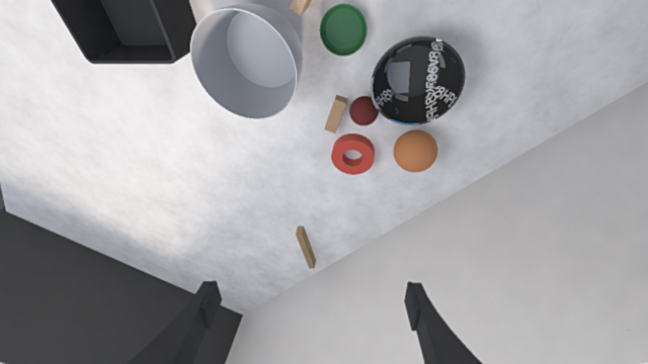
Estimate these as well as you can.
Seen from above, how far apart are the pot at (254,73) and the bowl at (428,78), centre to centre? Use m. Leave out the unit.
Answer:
0.193
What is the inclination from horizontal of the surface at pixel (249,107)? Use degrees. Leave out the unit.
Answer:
85
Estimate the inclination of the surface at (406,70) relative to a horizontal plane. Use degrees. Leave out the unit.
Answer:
0
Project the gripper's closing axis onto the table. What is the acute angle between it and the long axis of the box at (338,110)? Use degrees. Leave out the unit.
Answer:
72
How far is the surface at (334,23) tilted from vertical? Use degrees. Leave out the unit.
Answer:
90
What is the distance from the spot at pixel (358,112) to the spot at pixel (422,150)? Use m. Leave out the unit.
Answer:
0.097
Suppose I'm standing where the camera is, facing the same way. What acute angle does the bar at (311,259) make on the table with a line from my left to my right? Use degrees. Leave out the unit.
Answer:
79
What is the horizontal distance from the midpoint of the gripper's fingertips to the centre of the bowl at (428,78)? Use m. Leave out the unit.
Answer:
0.070
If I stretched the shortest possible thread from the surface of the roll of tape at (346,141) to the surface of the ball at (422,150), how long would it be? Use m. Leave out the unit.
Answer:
0.031
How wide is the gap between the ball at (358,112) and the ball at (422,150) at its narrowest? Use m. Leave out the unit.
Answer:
0.043
